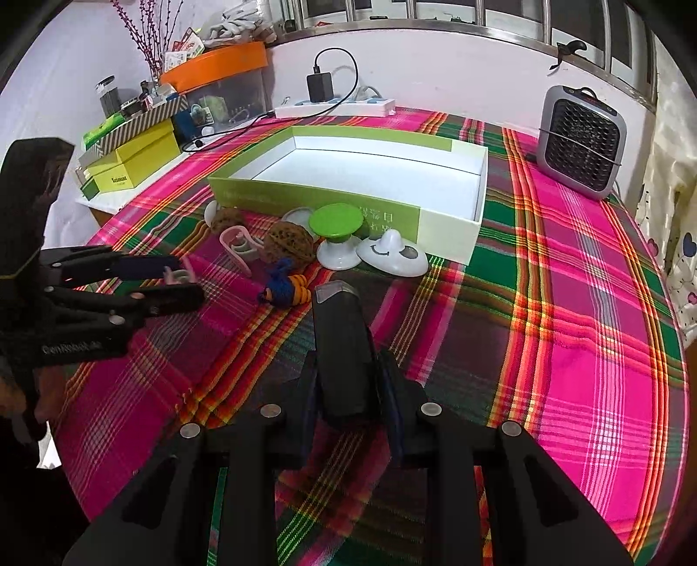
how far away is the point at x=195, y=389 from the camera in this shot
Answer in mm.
125

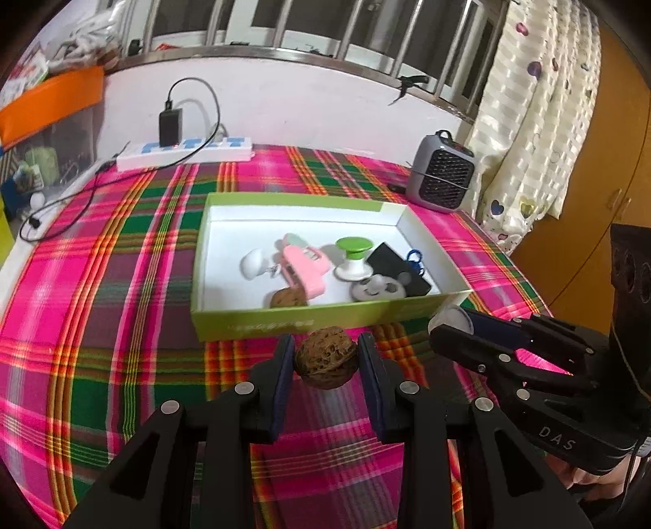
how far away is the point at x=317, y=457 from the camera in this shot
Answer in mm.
122

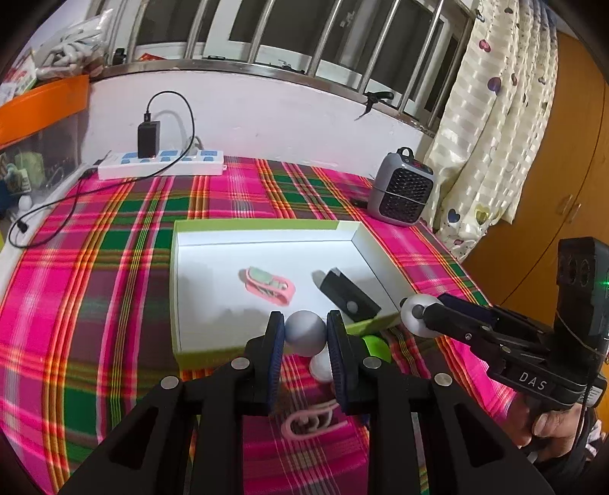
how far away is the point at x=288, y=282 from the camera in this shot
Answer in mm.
220

